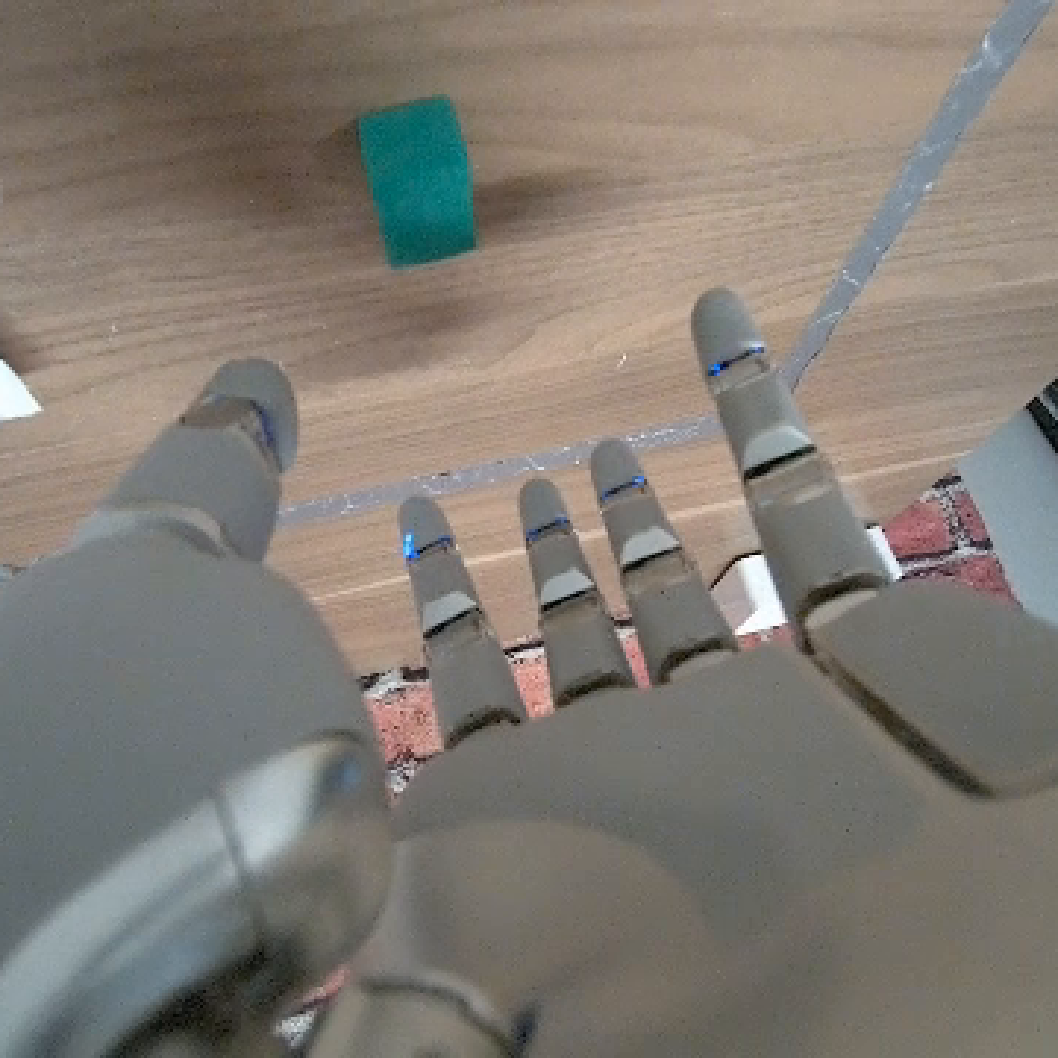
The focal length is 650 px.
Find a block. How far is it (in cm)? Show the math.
Location: (415, 180)
Endpoints: (372, 194), (472, 169)
Apparent size = sqrt((472 - 372)^2 + (194 - 169)^2) = 103 px
True size ≈ 2.6 cm
Distance from the camera = focal length * true size / apparent size = 650 * 2.6 / 103 = 16.4 cm
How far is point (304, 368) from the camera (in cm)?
23.9
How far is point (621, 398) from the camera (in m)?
0.305
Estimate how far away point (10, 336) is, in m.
0.197
